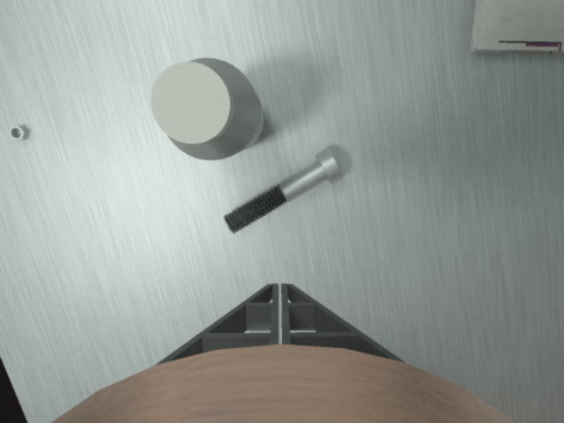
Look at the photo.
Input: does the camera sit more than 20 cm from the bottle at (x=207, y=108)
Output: no
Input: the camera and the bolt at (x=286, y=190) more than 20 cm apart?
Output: yes
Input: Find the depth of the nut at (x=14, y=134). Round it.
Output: 26 cm.
